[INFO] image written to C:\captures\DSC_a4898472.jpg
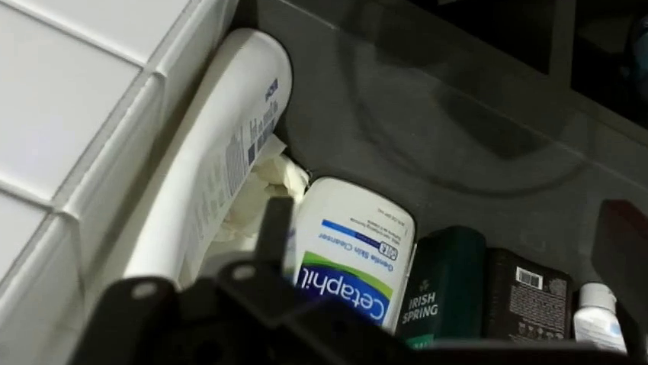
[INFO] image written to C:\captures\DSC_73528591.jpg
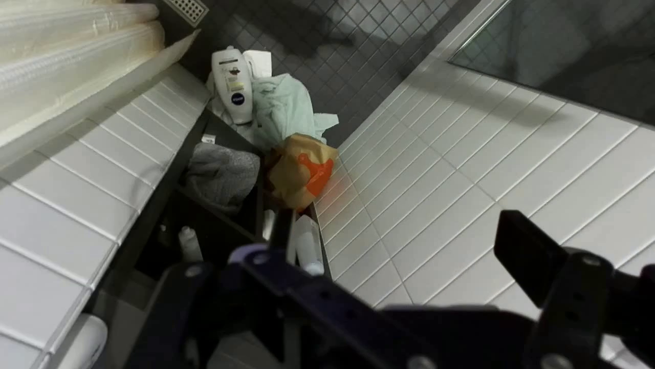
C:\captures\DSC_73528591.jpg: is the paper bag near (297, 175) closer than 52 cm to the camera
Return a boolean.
False
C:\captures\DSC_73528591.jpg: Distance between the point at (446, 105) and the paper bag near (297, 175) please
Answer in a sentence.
A string stretched from the point at (446, 105) to the paper bag near (297, 175) would measure 45.1 cm.
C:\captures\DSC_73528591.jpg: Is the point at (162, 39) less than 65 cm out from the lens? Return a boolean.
False
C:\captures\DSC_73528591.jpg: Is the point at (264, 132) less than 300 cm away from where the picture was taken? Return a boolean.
True
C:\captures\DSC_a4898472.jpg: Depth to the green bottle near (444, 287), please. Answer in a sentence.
The photo places the green bottle near (444, 287) at a depth of 43.8 cm.
